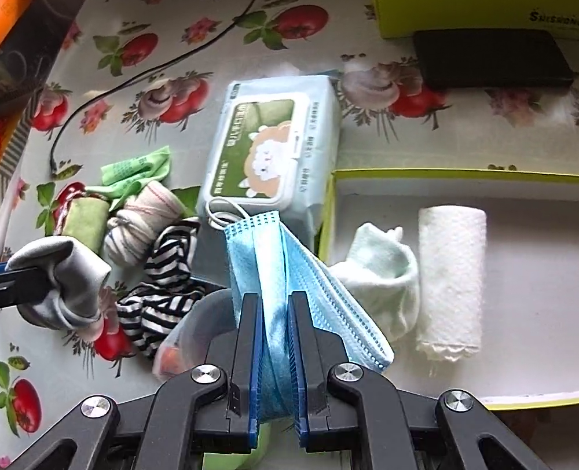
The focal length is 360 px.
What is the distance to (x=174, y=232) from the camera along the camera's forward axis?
0.942 feet

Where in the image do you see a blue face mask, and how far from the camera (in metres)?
(300,275), 0.139 metres

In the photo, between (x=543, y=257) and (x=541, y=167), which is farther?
(x=541, y=167)

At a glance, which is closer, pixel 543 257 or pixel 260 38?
pixel 543 257

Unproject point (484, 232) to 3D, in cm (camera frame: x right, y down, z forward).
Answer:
(13.3, 0.0, 21.7)

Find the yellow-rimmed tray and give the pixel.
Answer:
[561, 391]

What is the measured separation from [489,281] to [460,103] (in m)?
0.159

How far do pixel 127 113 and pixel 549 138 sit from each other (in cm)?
46.1

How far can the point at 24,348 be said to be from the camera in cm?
32.8

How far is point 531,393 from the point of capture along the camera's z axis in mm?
189

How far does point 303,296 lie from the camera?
12.0 centimetres

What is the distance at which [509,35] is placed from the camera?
0.272 metres

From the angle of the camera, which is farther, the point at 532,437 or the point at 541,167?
the point at 541,167

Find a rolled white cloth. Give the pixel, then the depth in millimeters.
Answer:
(451, 275), 210 millimeters

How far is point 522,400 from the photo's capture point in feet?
0.601

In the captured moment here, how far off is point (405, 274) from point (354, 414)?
0.485ft

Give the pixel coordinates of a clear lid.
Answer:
(196, 327)

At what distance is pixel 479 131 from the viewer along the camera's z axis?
0.263 metres

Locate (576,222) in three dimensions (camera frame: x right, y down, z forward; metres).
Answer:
(0.225, -0.005, 0.212)

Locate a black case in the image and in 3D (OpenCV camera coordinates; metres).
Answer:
(491,58), at (0.197, -0.164, 0.270)

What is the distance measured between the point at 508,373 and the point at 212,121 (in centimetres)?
34.4

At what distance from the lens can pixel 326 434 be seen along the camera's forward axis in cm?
6.9

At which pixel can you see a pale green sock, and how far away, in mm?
[381, 275], 206 mm
